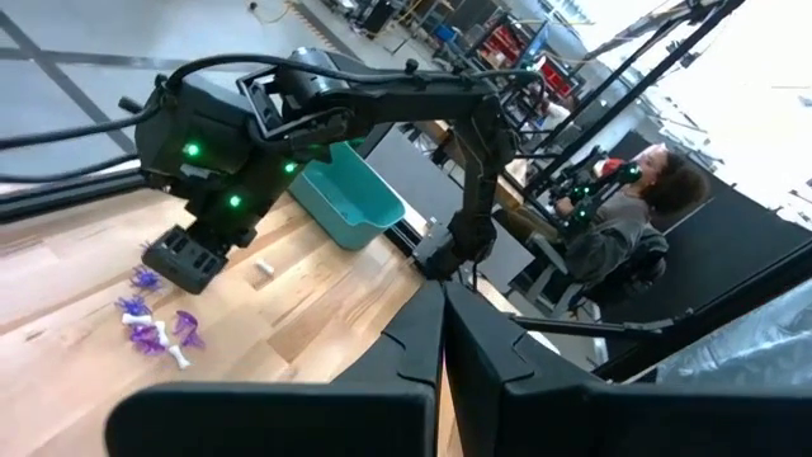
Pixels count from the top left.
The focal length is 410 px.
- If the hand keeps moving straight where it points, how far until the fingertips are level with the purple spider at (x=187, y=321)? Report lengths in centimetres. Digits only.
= 26.5
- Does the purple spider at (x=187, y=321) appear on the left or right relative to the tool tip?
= left
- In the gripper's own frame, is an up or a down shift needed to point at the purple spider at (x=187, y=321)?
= down
